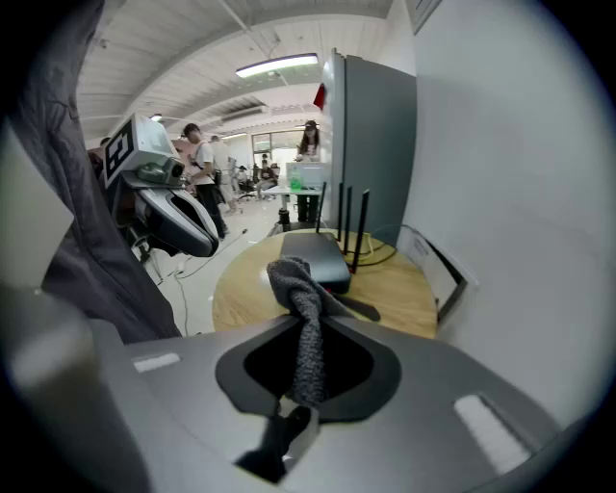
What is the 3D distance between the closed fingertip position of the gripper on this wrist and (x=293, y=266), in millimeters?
37

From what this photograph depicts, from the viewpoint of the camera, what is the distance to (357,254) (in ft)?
1.10

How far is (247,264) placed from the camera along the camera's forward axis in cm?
41.3

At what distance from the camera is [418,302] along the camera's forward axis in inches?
10.35

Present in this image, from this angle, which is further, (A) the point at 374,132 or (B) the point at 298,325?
(A) the point at 374,132

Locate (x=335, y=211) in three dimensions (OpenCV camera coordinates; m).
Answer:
(0.126, -0.160, 0.679)

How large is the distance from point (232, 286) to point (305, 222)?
1051 millimetres

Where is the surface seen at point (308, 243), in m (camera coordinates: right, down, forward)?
(-0.001, -0.005, 0.433)

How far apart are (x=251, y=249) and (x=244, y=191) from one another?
13.112 feet

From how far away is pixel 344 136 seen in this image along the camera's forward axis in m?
0.51

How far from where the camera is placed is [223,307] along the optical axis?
27.4cm

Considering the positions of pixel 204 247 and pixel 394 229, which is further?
pixel 394 229

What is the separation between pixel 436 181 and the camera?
0.33 meters

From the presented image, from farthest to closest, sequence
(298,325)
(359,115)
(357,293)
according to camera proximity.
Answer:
(359,115)
(357,293)
(298,325)

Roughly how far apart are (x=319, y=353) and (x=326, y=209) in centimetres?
76.7

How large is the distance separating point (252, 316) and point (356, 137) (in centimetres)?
71.1

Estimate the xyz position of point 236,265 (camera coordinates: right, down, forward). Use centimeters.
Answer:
(-21.8, 6.1, 40.9)

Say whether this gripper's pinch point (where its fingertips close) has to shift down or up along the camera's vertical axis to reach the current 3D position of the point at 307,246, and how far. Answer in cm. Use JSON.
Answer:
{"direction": "up", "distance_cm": 5.0}

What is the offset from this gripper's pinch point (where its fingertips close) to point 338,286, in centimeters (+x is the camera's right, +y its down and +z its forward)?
(7.0, 3.6, 19.6)

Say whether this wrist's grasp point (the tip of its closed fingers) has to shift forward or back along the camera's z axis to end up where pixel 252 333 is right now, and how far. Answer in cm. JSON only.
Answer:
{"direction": "back", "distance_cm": 3.3}

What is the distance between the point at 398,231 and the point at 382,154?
14.18 inches

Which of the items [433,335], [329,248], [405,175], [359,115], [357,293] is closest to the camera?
[433,335]

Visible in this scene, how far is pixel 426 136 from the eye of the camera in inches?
13.06

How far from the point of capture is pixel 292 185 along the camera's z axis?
131.6 centimetres

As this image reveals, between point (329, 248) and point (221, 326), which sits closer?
point (221, 326)

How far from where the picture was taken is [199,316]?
1010mm

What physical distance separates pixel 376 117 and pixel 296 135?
4193mm
